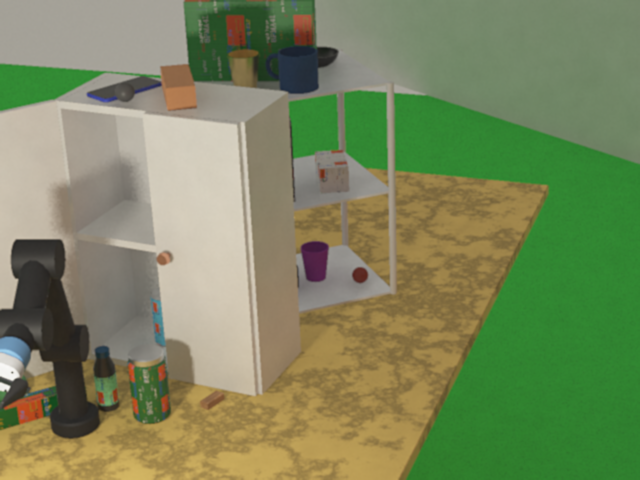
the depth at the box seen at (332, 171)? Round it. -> 3.0 m
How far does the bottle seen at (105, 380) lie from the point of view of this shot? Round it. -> 2.6 m
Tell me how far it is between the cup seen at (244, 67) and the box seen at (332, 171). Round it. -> 0.3 m
